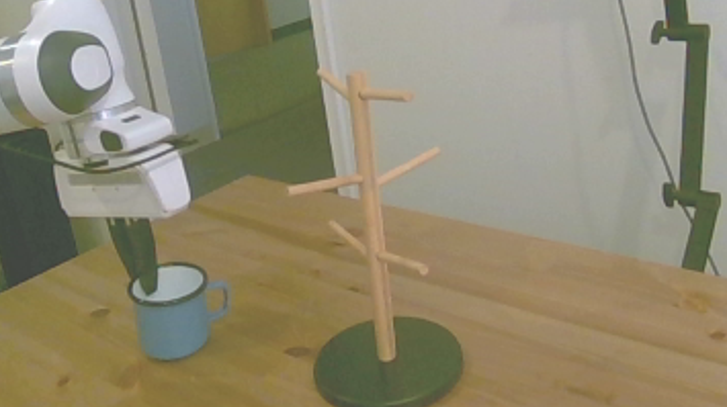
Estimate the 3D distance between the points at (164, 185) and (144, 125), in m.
0.068
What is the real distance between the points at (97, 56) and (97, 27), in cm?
5.6
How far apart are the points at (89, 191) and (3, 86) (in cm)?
19.8
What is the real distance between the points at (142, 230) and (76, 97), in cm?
20.1
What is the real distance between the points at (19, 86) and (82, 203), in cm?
21.9
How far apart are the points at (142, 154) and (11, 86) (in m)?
0.148
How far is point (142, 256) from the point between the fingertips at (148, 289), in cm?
4.7
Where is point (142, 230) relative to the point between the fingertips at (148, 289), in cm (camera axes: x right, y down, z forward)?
0.0, -7.3, -2.4
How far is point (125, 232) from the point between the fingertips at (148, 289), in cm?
7.7
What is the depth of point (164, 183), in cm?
85.3
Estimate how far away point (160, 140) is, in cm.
86.9
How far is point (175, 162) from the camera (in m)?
0.869
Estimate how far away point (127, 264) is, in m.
0.931
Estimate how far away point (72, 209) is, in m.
0.955
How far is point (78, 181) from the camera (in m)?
0.937
